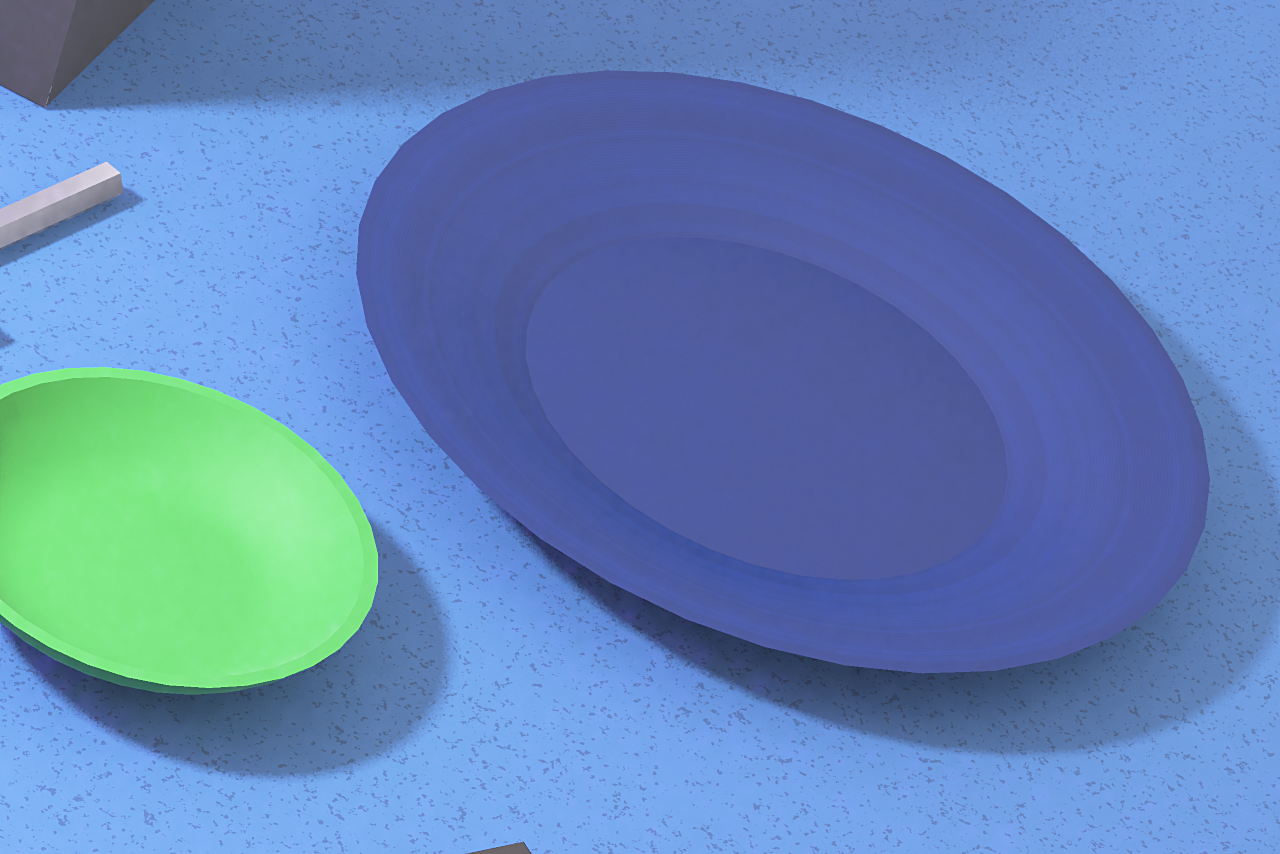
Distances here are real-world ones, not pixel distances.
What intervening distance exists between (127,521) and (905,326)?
0.214 m

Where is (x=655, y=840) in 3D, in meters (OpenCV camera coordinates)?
(0.003, 0.082, 0.969)

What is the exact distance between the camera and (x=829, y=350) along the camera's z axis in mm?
1101

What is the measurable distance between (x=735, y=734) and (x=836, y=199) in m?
0.178

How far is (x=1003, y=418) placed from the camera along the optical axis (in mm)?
1101

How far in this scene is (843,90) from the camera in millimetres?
1189

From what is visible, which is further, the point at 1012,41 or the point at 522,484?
the point at 1012,41

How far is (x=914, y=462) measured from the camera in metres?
1.080

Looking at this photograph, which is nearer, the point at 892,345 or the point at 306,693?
the point at 306,693

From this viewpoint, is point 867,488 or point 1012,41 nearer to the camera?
point 867,488

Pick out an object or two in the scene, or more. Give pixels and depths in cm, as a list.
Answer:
- plate (782, 371): 109.0 cm

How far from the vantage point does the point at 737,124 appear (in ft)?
3.729

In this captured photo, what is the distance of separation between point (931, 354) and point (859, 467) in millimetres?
50

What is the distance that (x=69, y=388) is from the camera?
0.990m

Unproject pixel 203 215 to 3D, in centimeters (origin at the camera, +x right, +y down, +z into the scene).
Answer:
(-9.6, -4.6, 107.5)

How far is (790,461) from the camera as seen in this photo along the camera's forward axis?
3.499 feet

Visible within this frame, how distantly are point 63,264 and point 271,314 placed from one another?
46 mm

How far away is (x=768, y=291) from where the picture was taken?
1.111m
